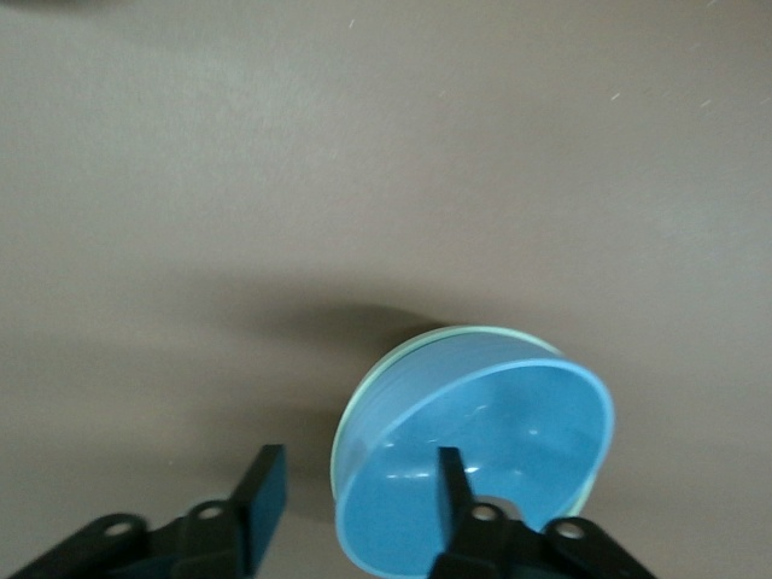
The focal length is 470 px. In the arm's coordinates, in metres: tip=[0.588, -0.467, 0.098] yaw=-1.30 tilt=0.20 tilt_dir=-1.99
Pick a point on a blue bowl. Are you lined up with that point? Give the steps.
Blue bowl: at (491, 392)
Going straight down, the gripper lands at: (356, 445)
Gap right in the picture ≈ 0.082 m
Gap up in the picture ≈ -0.015 m, ignoring height (the point only appears above the landing spot because of the viewpoint)
Picture right, in the arm's axes = (cos(yaw), sin(yaw)) = (cos(-1.30), sin(-1.30)) = (0.267, -0.964)
Picture up, in the arm's axes = (-sin(yaw), cos(yaw)) = (0.964, 0.267)
Move = gap right × picture right + gap up × picture up = 0.082 × (0.267, -0.964) + (-0.015) × (0.964, 0.267) = (0.007, -0.083) m
Goal = tip + move = (0.588, -0.467) + (0.007, -0.083) = (0.595, -0.550) m
Length of the move = √(0.007² + (-0.083)²) = 0.083 m
Lined up (within 0.02 m)? 0.083 ≥ 0.02, so no
